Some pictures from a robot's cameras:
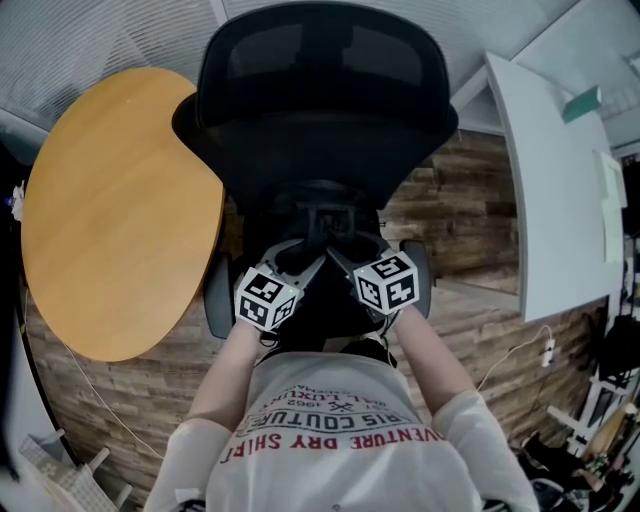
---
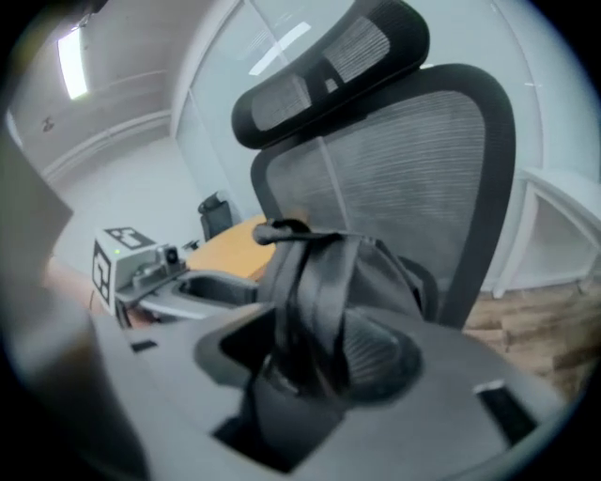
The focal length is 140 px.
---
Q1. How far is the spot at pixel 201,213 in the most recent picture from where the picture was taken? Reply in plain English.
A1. It's roughly 188 centimetres from the lens.

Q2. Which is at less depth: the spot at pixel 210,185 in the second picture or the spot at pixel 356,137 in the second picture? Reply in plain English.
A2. the spot at pixel 356,137 in the second picture

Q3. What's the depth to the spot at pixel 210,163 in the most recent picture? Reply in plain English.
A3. 124 centimetres from the camera.

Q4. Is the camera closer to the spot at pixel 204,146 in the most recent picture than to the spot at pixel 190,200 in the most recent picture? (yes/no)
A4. yes

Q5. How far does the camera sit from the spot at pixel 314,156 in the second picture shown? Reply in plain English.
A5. Roughly 25 centimetres.

